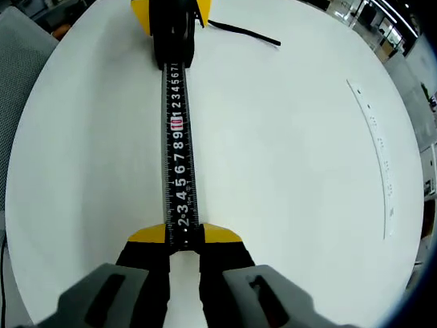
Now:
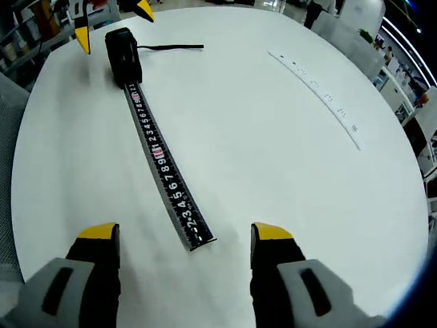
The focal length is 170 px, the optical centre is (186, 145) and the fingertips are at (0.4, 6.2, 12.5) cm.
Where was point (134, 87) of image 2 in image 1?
[177, 65]
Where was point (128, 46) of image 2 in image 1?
[184, 15]
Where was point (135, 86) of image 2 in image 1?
[178, 65]
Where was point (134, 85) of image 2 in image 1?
[178, 64]
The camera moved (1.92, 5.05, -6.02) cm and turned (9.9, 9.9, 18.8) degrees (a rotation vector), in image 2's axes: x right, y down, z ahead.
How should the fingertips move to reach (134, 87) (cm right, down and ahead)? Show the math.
In image 1: (177, 65)
Lens distortion: too large to triangulate
Depth by eye ≈ 23.7 cm
Right of the camera ≈ -7.8 cm
Down from the camera ≈ -8.9 cm
Offset = (right, down, depth) - fingertips = (-7.8, -8.9, 23.7) - (0.4, 6.2, 12.5) = (-8.2, -15.1, 11.2) cm
Between the fingers? no
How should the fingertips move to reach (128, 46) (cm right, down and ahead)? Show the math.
In image 1: (184, 15)
Lens distortion: significant, but it mostly cancels in the depth
Corrected for the turn = (184, 15) rotated by (-9.9, -9.9, -18.8) degrees = (122, 64)
Parallax in y = 64 - 46 = 18 px
Pixels from centre = 64 - 145 = -81 px
Depth = (focal length · move down - pixels from centre · move ahead) / parallax = (170 · 5.05 - (-81) · (-6.02)) / 18 = (858.5 - 487.62) / 18 = 370.88 / 18 = 20.6 cm
Right of the camera ≈ -8.4 cm
Down from the camera ≈ -14.5 cm
Offset = (right, down, depth) - fingertips = (-8.4, -14.5, 20.6) - (0.4, 6.2, 12.5) = (-8.8, -20.7, 8.1) cm
Between the fingers? no
